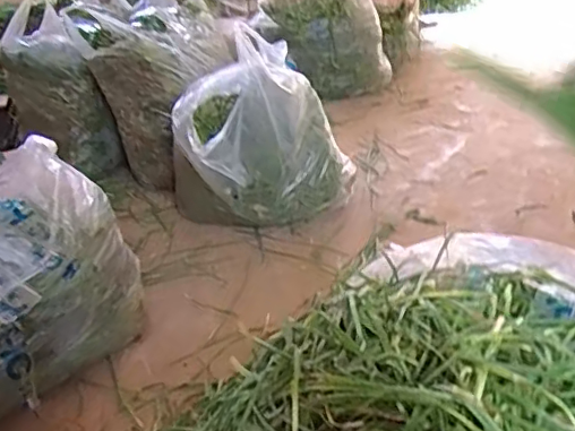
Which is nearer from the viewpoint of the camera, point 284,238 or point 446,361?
point 446,361

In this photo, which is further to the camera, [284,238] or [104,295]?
[284,238]

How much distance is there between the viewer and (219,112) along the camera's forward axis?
2.109 m

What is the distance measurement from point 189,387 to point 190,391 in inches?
0.93

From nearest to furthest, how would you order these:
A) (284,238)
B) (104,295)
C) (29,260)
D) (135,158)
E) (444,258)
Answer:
(444,258), (29,260), (104,295), (284,238), (135,158)

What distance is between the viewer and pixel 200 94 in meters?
1.793

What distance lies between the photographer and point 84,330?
4.376ft

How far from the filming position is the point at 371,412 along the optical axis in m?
0.732

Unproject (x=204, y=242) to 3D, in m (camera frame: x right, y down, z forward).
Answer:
(-0.251, 0.082, 1.917)

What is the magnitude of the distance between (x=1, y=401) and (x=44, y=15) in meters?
1.714

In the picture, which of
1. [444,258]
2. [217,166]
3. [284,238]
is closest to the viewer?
[444,258]

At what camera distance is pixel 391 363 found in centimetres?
80.0

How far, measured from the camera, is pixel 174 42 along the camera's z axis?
2.246 m

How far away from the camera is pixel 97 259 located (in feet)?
4.362

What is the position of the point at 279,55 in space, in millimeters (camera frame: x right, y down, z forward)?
(-26, -484, 1916)

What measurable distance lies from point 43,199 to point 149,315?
386mm

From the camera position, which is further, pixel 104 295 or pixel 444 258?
pixel 104 295

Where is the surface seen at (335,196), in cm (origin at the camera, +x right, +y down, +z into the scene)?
(14.7, -5.9, 193.6)

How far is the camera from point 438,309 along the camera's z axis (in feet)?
2.889

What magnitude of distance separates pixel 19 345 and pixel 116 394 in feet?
0.941

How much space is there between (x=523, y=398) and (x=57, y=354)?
90.3 centimetres

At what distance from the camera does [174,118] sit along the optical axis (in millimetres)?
1872

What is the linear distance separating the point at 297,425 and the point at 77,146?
6.564ft
